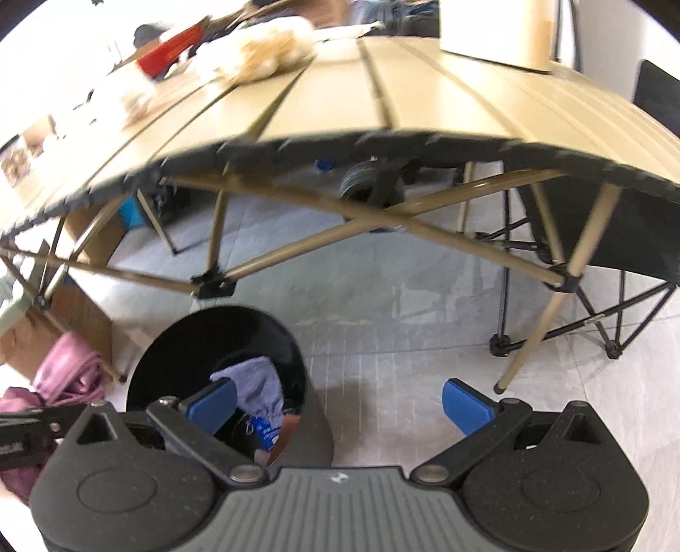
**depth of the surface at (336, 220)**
Around 86.8 cm

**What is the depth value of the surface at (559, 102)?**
Around 15.4 cm

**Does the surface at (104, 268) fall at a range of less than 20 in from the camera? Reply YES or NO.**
YES

